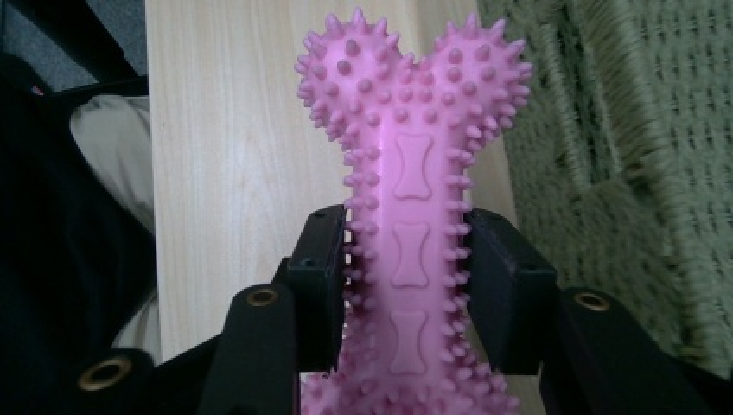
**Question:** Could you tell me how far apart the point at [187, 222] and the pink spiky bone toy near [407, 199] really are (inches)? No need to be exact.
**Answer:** Approximately 8 inches

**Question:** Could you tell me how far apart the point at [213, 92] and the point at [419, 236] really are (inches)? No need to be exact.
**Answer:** Approximately 9 inches

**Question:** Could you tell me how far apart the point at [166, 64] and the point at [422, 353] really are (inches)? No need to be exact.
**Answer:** Approximately 11 inches

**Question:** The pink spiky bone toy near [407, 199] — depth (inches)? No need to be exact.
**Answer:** Approximately 3 inches

